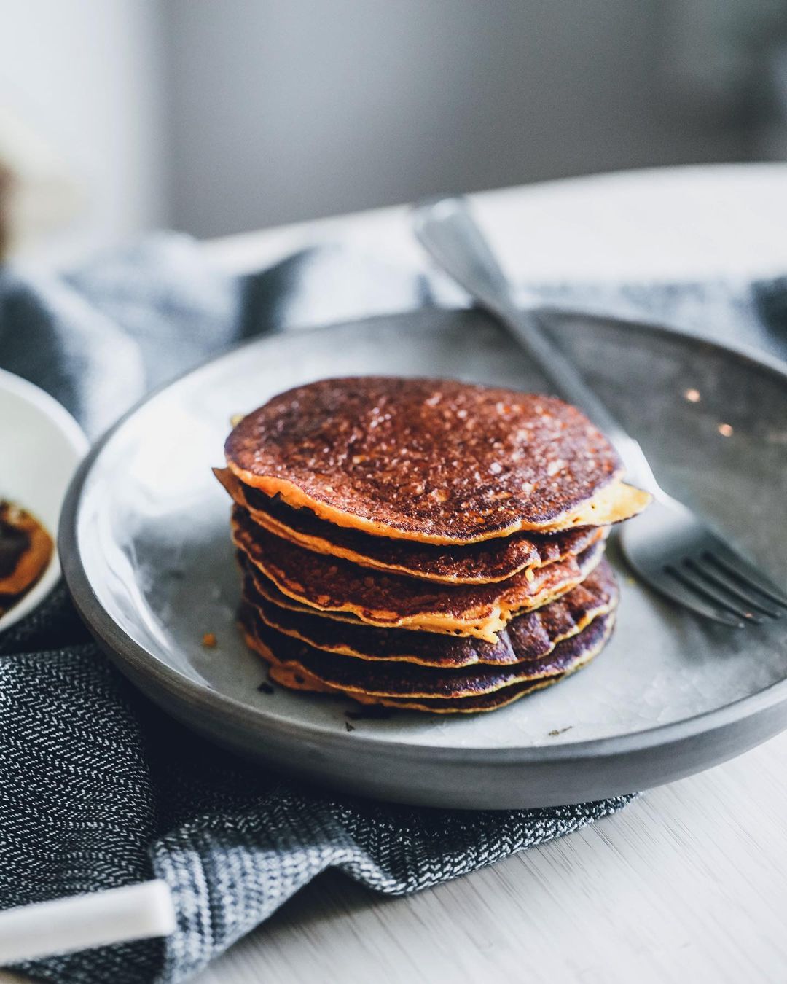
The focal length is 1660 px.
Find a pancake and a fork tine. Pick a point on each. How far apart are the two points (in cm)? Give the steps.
Pancake: pixel (431, 458), depth ~ 40.2 cm
Fork tine: pixel (731, 587), depth ~ 42.7 cm
Difference in the image plane ~ 8.4 cm
Depth difference = 42.7 - 40.2 = 2.5 cm
Total distance = sqrt(difference in the image plane**2 + depth difference**2) = sqrt(8.4**2 + 2.5**2) = 8.8 cm
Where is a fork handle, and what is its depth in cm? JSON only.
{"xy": [517, 321], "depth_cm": 50.4}
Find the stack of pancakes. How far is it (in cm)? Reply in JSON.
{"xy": [425, 539], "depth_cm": 37.1}
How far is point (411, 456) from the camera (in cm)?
40.3
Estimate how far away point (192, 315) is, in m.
0.575
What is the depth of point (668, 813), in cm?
37.8
